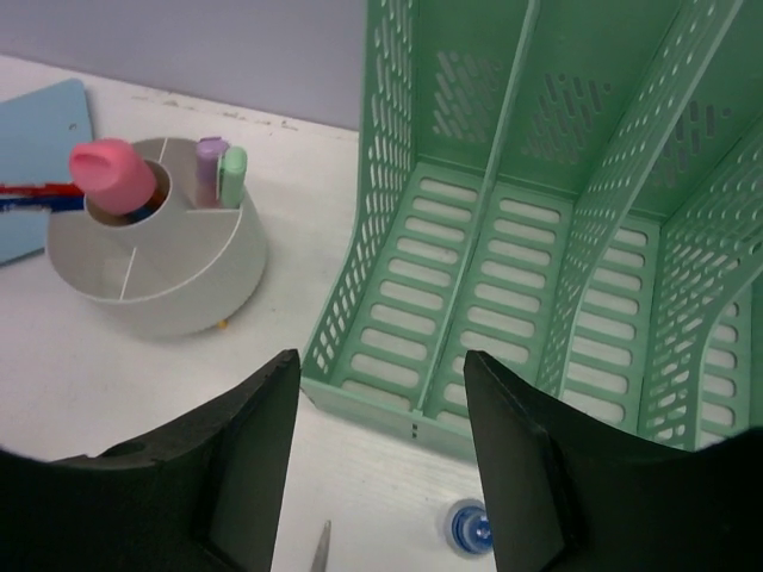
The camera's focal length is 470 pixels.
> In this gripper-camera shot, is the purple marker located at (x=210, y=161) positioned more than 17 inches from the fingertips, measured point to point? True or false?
false
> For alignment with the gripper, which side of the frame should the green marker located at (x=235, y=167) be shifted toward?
right
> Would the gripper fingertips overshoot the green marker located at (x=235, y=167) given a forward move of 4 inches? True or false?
false
